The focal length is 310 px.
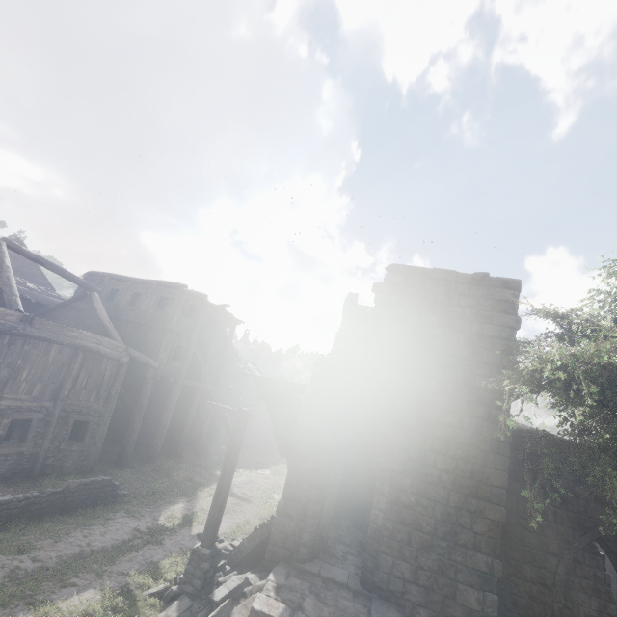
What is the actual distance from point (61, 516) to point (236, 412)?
6.53m

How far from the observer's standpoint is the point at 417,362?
32.2 feet

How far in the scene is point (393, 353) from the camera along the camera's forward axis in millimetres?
10062

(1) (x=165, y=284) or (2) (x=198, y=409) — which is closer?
(1) (x=165, y=284)

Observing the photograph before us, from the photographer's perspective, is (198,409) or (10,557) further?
(198,409)

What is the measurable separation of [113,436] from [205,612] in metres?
16.3

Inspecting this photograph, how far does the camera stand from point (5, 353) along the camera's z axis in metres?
11.2

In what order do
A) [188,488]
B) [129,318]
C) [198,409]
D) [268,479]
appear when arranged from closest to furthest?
[188,488]
[129,318]
[268,479]
[198,409]

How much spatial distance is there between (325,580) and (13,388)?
12686mm

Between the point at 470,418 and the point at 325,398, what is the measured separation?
14.3 feet

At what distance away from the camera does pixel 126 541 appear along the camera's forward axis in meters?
9.48

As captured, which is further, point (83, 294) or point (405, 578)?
point (83, 294)

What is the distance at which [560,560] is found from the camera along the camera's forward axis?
8539 millimetres

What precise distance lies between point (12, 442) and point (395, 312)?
15119 mm

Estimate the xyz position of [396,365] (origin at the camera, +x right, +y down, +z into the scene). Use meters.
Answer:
(2.84, 1.84, 9.92)

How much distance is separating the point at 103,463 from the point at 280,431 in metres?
12.0

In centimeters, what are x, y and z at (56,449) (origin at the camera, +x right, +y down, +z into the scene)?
(-1069, 599, 1309)

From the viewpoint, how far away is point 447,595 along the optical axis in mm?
7977

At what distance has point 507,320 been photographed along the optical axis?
31.6ft

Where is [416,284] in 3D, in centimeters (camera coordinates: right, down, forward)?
(372, -81, 1059)

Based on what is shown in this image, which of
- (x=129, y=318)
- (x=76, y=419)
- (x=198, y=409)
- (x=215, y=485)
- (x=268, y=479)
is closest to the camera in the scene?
(x=76, y=419)

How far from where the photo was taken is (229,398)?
32469 millimetres

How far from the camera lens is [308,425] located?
988 centimetres
